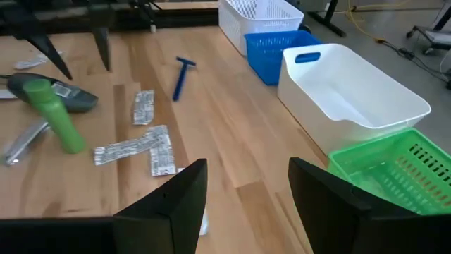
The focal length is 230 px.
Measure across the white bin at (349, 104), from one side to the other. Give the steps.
True size ~ 18.0 cm
Opposite edges: (283, 64), (385, 133)
Size in the image = sqrt((385 - 283)**2 + (133 - 64)**2) = 123 px
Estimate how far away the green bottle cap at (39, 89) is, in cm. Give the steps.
True size ~ 2.5 cm
Opposite edges: (36, 79), (43, 101)
Size in the image = sqrt((43 - 36)**2 + (101 - 79)**2) = 23 px
Depth = focal length * true size / size in the image = 230 * 2.5 / 23 = 25.0 cm
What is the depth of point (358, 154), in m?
0.288
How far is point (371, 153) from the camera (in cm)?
30.0
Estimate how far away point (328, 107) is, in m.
0.416
